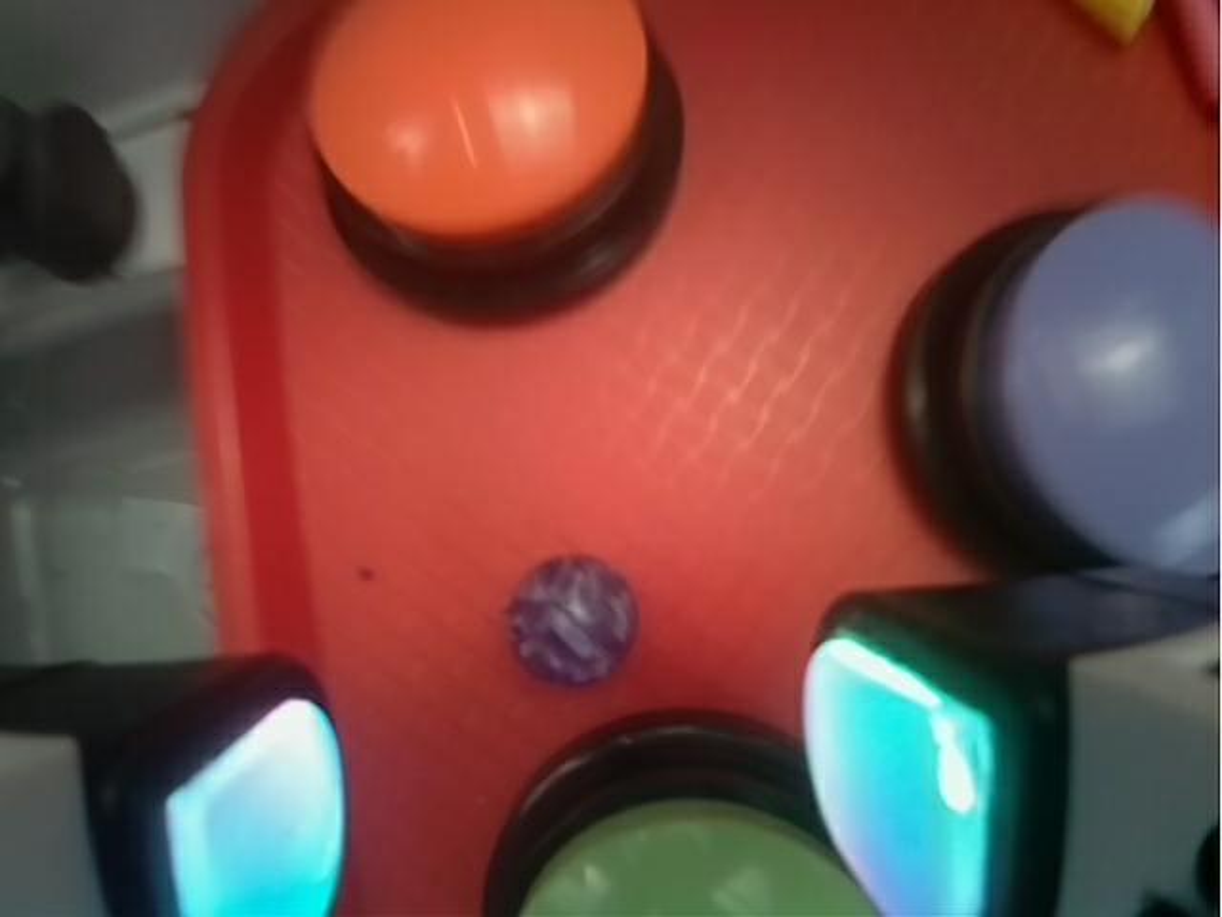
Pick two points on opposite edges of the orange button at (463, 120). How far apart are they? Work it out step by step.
Physical span ≈ 6.5 cm
Edges: (310, 120), (638, 120)
Apparent span = 638 - 310 = 328 px
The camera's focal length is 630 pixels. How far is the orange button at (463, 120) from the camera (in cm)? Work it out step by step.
Distance from the camera = focal length · physical span / apparent span = 630 · 6.5 / 328 = 12.5 cm
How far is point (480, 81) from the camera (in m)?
0.115
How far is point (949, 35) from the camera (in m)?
0.145
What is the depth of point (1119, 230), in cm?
10.4
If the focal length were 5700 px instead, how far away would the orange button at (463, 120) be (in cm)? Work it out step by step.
Distance from the camera = focal length · physical span / apparent span = 5700 · 6.5 / 328 = 113.0 cm
